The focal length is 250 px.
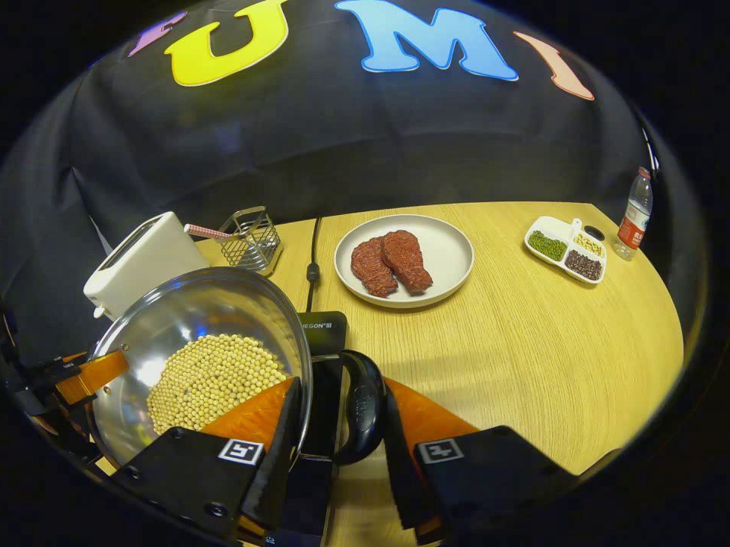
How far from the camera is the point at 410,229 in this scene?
0.431 meters

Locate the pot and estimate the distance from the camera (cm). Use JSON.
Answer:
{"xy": [192, 342], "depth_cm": 20.2}

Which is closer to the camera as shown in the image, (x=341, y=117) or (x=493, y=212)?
(x=341, y=117)

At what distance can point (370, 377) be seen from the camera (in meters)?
0.106

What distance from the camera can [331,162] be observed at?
0.470 m

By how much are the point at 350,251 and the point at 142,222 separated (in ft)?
2.178

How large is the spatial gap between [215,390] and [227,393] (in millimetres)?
14

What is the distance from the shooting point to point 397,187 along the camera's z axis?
51.1 cm

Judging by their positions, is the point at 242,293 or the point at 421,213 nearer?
the point at 242,293

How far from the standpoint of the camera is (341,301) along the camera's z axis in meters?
0.343

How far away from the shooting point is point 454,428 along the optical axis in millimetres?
77

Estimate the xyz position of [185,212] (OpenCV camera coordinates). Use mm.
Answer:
(-494, -201, 532)

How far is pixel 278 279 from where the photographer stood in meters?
0.392

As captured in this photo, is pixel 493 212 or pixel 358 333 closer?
pixel 358 333

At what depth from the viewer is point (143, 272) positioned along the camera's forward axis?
247 millimetres

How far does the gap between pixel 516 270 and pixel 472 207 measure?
0.228 m

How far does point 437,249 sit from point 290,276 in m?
0.246

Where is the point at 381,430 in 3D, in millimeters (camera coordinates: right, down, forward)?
(9, 76, 85)

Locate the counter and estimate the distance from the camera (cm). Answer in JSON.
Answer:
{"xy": [519, 357], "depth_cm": 22.5}
